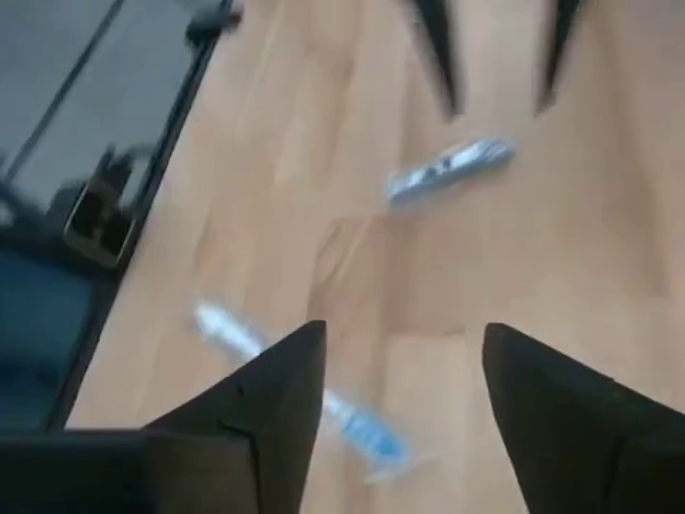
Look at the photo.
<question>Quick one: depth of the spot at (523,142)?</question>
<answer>~27.6 centimeters.</answer>
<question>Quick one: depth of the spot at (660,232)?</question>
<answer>~22.2 centimeters.</answer>
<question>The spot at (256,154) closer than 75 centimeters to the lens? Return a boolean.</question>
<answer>True</answer>
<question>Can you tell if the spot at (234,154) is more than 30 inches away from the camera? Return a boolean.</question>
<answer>False</answer>
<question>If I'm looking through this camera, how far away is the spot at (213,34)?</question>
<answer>~46.3 centimeters.</answer>
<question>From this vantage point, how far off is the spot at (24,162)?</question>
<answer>~45.3 centimeters.</answer>
